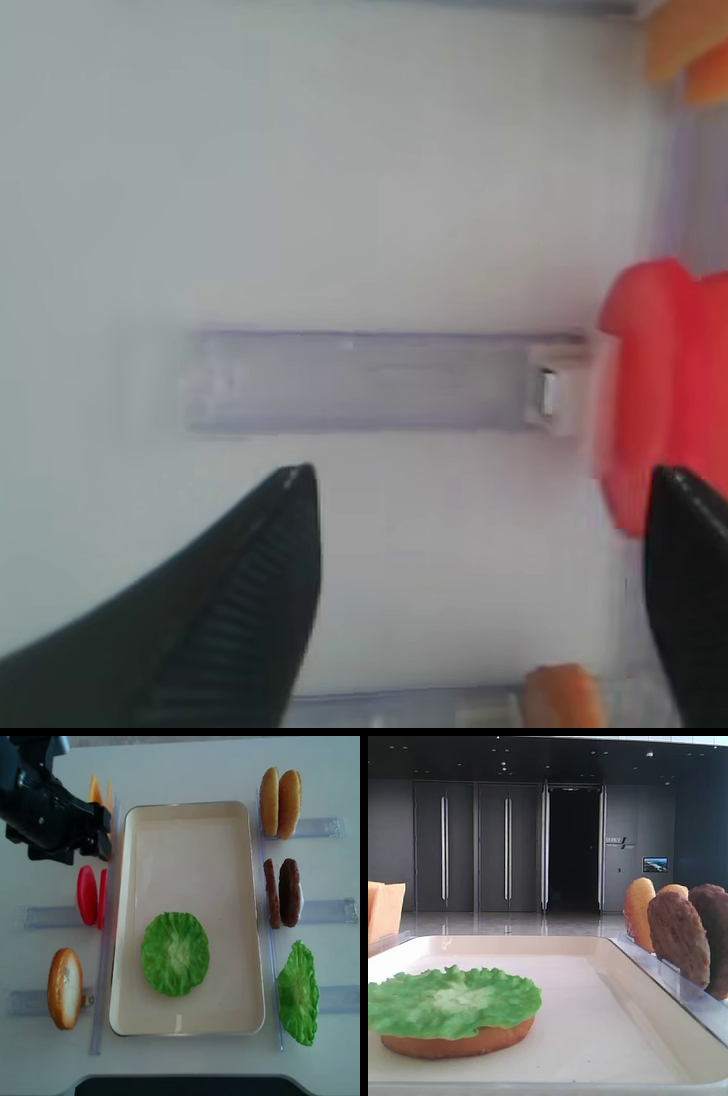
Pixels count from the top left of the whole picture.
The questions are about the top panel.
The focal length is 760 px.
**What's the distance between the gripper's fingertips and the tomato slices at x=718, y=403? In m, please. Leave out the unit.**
0.106

